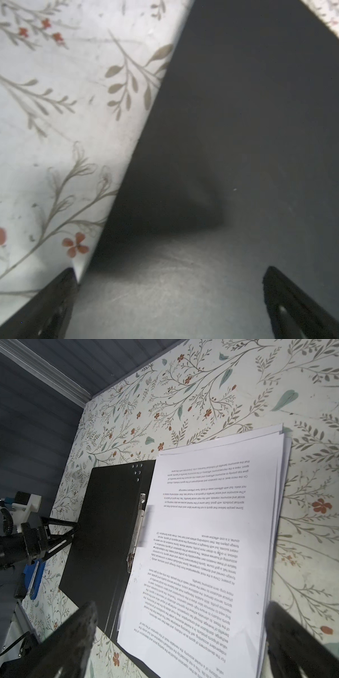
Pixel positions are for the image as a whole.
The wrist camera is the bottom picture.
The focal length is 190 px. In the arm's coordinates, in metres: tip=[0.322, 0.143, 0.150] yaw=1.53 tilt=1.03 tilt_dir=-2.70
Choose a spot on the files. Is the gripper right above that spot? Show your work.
Files: at (213, 529)
Where the gripper would land: (260, 600)
Gap right in the image ≈ -0.047 m
Gap up in the image ≈ 0.077 m
Image right, in the arm's axes = (cos(yaw), sin(yaw)) = (cos(1.53), sin(1.53)) = (0.041, 0.999)
Image up, in the arm's axes = (-sin(yaw), cos(yaw)) = (-0.999, 0.041)
Move = gap right × image right + gap up × image up = -0.047 × (0.041, 0.999) + 0.077 × (-0.999, 0.041) = (-0.079, -0.044) m
Target = tip + move = (0.322, 0.143) + (-0.079, -0.044) = (0.243, 0.099) m
Distance to move = √((-0.079)² + (-0.044)²) = 0.090 m
Lined up (within 0.02 m)? 0.090 ≥ 0.02, so no
